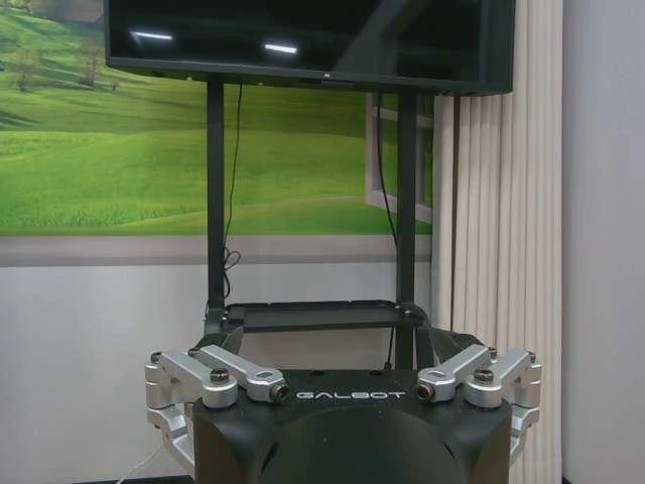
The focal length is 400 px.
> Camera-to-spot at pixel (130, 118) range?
107.8 centimetres
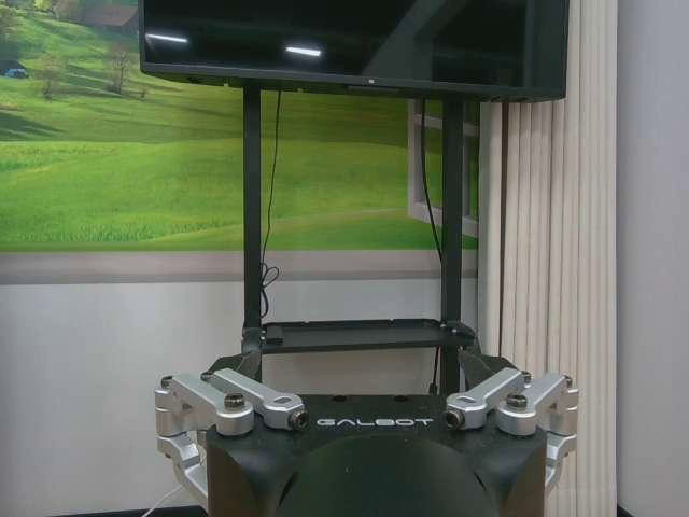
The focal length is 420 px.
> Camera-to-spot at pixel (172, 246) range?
111.3 centimetres
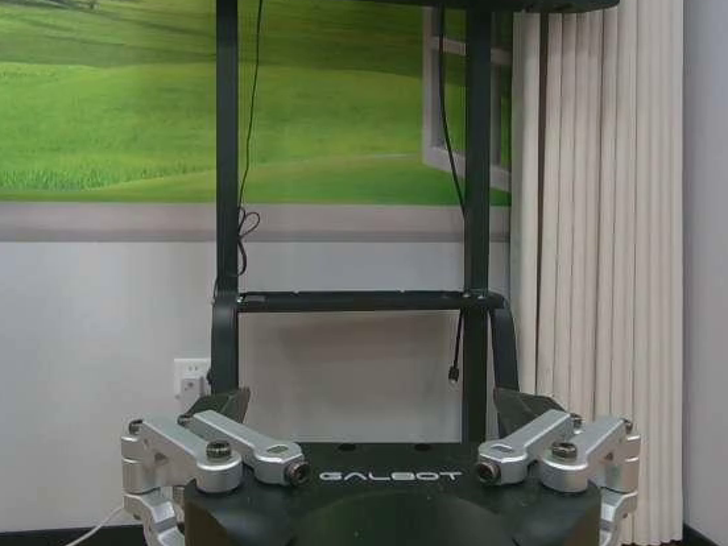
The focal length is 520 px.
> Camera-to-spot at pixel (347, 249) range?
115.5 centimetres
